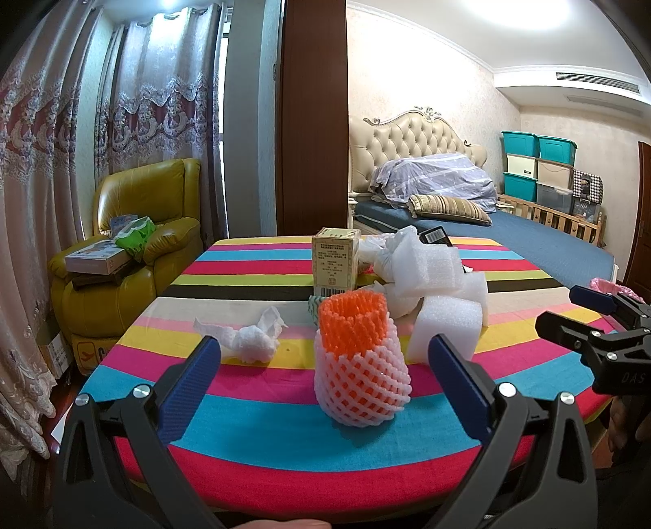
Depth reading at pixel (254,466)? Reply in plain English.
Maybe 5.4 in.
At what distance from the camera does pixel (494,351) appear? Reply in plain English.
9.3 in, roughly.
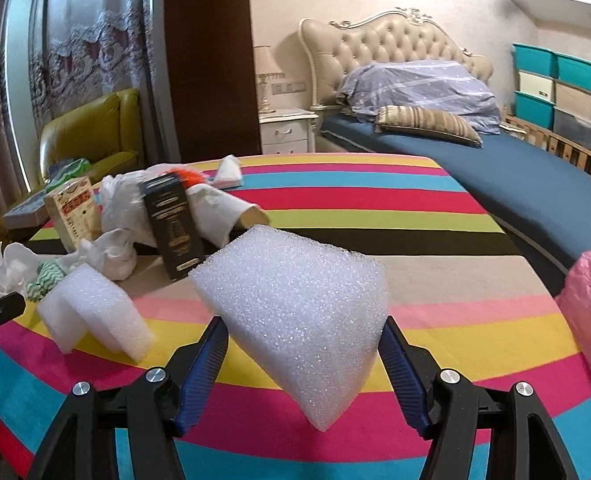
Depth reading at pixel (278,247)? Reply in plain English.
Maybe 5.0 in.
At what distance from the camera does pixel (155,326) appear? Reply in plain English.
7.2 in, roughly.
